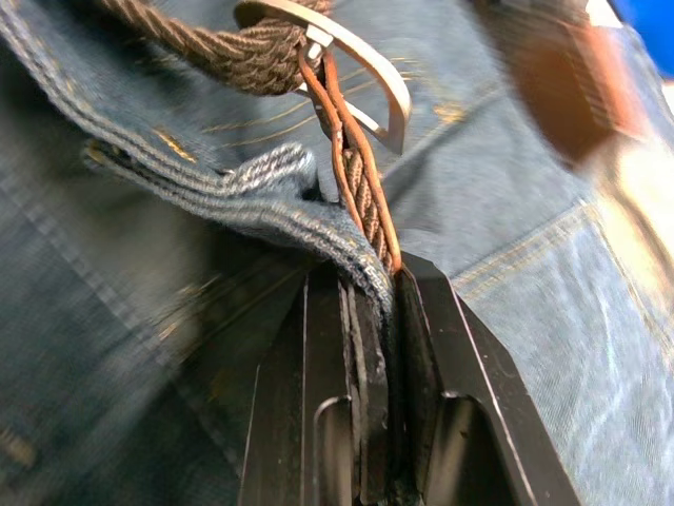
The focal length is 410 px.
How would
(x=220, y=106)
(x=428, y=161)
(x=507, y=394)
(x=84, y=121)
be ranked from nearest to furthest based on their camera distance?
(x=507, y=394) < (x=84, y=121) < (x=220, y=106) < (x=428, y=161)

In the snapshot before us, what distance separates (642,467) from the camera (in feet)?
0.615

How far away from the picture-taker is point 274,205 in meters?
0.075

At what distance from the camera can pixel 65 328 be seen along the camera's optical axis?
0.094 metres

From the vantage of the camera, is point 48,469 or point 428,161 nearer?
point 48,469

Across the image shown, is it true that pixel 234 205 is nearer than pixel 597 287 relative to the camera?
Yes

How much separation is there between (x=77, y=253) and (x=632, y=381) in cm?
24.5

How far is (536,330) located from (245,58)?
0.521ft

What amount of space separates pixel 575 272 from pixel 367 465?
0.191 m

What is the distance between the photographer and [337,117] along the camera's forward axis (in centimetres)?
9.2

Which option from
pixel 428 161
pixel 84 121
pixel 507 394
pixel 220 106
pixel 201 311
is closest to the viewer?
pixel 507 394

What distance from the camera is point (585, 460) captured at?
0.170m

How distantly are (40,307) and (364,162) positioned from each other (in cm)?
8.1

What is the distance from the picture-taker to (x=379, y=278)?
7.3cm

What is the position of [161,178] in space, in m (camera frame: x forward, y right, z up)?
(0.083, -0.035, 0.015)

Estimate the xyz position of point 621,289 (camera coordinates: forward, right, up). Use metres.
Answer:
(0.231, 0.161, -0.021)

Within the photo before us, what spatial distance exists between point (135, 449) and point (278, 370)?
53mm

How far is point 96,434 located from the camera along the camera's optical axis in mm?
90

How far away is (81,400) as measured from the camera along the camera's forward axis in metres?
0.091

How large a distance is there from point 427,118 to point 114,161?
5.59 inches

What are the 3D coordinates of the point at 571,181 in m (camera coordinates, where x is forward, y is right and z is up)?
(0.238, 0.136, 0.041)

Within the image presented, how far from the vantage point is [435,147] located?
186mm

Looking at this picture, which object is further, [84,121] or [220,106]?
[220,106]
